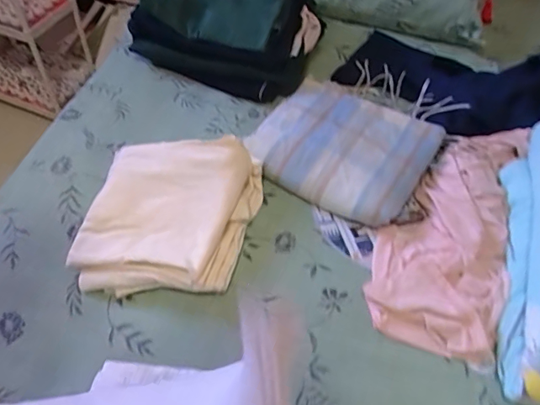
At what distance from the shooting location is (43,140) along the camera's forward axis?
30.49 inches

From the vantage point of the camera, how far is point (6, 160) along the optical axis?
1353 mm

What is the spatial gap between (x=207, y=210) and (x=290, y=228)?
0.129 meters

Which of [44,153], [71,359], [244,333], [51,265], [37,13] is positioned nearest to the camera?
[244,333]

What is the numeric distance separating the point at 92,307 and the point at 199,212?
187mm

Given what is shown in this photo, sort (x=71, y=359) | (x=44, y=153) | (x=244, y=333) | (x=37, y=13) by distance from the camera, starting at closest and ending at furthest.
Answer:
(x=244, y=333), (x=71, y=359), (x=44, y=153), (x=37, y=13)

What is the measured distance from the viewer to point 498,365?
58.9 cm

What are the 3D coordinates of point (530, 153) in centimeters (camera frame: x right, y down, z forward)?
(41.9, -7.9, 76.1)

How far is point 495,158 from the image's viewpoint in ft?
2.523

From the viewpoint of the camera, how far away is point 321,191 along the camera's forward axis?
71.2cm

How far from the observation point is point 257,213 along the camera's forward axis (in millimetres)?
712

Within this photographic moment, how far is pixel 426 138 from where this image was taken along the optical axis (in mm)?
764

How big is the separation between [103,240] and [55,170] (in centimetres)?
18.5

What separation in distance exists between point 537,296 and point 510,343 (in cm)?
7.7

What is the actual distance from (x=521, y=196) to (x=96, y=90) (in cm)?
71.5

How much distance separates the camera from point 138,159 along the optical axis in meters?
0.690

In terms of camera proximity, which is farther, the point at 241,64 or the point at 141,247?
the point at 241,64

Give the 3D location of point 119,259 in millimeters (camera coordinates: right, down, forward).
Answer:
(-194, 73, 612)

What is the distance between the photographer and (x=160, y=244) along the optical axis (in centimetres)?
61.9

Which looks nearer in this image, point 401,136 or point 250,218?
point 250,218

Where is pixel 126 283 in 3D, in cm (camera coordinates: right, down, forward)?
(-18.7, 10.6, 61.9)

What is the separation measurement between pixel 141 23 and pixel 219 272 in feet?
1.642

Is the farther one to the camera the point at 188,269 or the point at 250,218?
the point at 250,218
